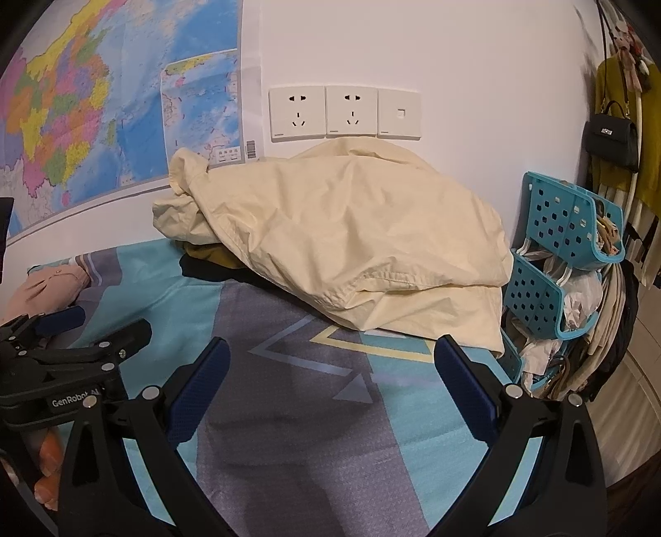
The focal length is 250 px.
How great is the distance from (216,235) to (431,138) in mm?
390

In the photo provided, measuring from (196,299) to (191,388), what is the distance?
0.263 metres

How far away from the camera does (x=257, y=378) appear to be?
0.688ft

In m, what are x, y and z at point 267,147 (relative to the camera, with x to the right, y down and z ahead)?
(-0.105, -0.200, 0.360)

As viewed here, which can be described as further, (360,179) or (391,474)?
(360,179)

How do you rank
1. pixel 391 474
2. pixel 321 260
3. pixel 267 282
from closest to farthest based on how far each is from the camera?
1. pixel 391 474
2. pixel 321 260
3. pixel 267 282

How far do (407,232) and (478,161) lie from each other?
33.9 cm

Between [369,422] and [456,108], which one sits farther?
[456,108]

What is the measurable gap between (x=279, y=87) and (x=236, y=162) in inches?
5.53

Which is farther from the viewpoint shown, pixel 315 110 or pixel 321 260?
pixel 315 110

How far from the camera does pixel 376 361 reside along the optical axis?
0.233m

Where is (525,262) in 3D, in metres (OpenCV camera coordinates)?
(0.490, -0.027, 0.511)

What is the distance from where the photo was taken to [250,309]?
288 millimetres

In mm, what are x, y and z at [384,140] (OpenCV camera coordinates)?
(86, -224, 381)

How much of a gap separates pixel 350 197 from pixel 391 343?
0.169 metres

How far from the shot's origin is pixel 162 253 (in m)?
0.354

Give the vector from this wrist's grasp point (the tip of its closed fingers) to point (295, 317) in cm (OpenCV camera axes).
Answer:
(-4.4, 1.4, 15.2)

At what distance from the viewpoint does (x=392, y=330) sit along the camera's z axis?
254 mm

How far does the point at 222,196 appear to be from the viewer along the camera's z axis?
10.69 inches

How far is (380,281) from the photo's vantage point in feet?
0.748

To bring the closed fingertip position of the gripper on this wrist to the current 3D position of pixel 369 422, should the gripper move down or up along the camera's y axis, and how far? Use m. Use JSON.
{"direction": "down", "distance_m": 0.085}

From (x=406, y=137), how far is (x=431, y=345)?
0.342 meters

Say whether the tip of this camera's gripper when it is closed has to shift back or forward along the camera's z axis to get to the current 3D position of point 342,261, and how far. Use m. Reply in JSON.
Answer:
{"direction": "forward", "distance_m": 0.109}

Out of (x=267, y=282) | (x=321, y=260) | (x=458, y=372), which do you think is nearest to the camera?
(x=458, y=372)

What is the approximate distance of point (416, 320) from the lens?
24.9 centimetres

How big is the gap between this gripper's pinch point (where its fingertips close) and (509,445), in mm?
98

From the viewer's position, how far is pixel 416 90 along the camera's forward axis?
13.19 inches
